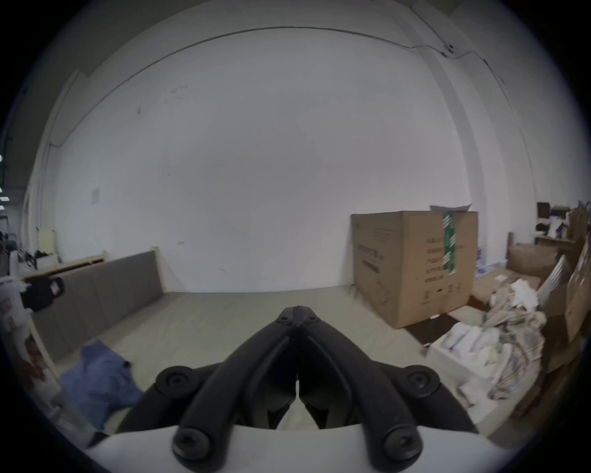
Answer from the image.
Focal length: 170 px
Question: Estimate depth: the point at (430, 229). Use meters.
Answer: 0.564 m

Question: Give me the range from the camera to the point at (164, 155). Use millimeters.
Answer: 1077 mm

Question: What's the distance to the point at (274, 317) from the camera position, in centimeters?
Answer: 82.6 cm

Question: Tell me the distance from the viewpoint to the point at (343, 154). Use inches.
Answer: 44.3 in

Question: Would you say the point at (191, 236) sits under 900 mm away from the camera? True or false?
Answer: False

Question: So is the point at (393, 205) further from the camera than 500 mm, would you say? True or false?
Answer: True

